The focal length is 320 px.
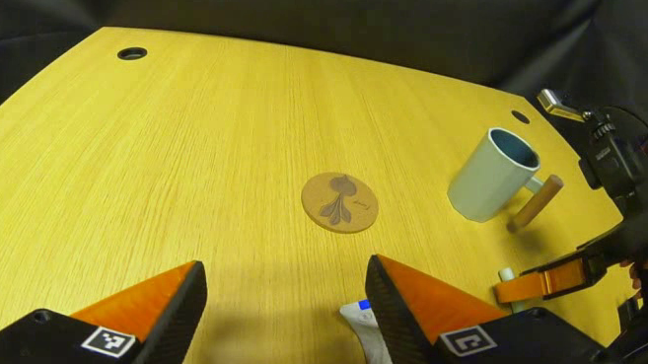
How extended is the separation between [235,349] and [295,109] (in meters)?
0.34

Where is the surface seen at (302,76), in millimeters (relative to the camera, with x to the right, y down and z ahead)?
(-34, -199, 497)

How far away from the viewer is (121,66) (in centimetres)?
38.4

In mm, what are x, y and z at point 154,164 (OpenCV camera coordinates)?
(-168, -16, 282)

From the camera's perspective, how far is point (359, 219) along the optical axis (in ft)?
0.98

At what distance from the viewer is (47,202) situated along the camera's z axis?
0.21 meters

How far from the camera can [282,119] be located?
396mm

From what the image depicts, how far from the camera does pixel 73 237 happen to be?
7.79 inches

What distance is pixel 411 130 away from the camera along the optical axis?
17.98 inches

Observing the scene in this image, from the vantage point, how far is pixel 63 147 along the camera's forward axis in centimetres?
25.3

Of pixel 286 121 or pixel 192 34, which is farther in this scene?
pixel 192 34

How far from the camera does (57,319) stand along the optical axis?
0.07 meters

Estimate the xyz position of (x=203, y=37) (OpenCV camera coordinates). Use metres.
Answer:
(-0.232, -0.315, 0.522)

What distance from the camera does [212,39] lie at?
0.53m

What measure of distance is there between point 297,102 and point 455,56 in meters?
0.45

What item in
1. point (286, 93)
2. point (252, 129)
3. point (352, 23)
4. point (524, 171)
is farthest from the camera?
point (352, 23)

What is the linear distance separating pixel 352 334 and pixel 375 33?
60.8 centimetres

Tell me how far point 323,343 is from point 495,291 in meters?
0.18

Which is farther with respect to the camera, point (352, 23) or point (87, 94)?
point (352, 23)

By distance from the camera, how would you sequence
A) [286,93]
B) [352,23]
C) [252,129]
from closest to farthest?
[252,129]
[286,93]
[352,23]

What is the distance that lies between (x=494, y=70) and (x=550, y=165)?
0.33 metres

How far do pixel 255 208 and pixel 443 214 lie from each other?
0.20m

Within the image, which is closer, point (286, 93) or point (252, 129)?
point (252, 129)
